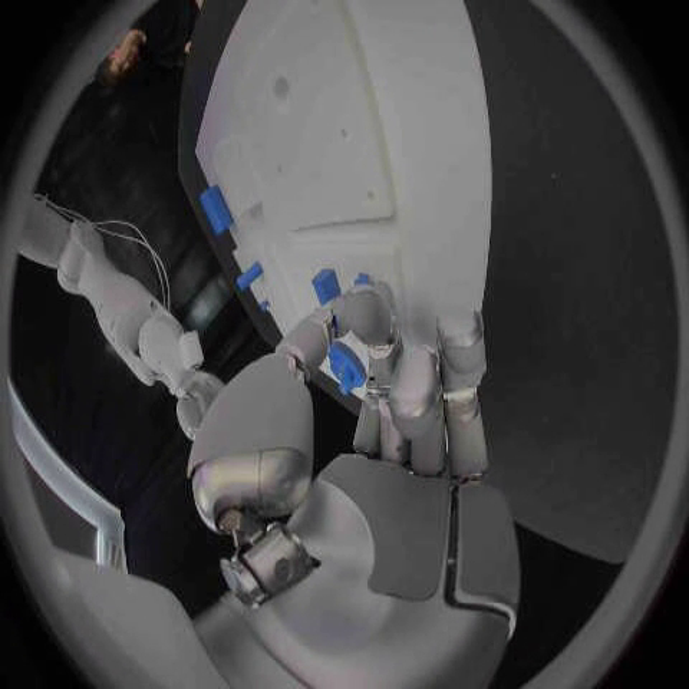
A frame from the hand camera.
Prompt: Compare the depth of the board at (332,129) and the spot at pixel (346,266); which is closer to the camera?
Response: the board at (332,129)

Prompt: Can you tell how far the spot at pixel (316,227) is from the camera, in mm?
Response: 151 mm

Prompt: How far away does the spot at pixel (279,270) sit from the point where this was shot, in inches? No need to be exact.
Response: 9 in

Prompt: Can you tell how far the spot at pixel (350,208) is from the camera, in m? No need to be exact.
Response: 0.11 m

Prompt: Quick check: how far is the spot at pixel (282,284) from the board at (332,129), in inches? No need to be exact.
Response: 7 in

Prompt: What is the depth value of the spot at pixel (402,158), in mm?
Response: 80 mm

